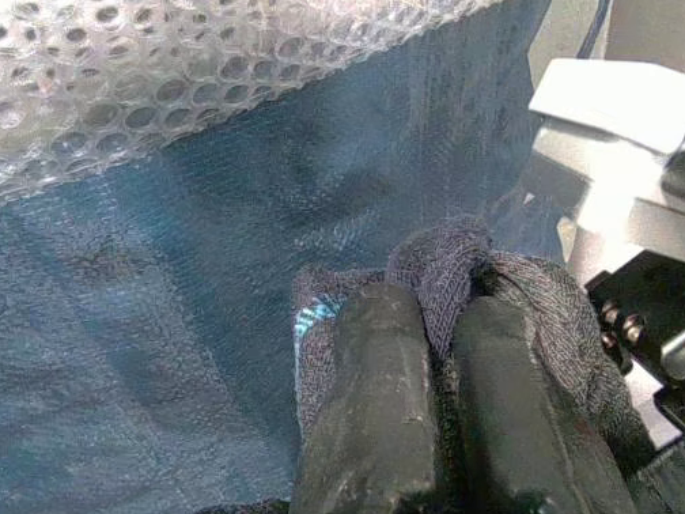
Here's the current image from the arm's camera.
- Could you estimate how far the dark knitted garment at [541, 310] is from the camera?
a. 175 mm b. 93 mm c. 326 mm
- b
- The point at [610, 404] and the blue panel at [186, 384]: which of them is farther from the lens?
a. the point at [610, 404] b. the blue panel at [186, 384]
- b
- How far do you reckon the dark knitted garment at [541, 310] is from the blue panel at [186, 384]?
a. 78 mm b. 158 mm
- b
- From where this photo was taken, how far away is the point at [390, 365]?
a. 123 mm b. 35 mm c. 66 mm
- c
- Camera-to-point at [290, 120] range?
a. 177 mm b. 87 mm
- a
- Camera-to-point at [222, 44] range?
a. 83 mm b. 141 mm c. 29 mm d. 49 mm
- b
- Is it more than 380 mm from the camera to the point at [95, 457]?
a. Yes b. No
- b
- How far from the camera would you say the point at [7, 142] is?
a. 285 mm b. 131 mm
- b
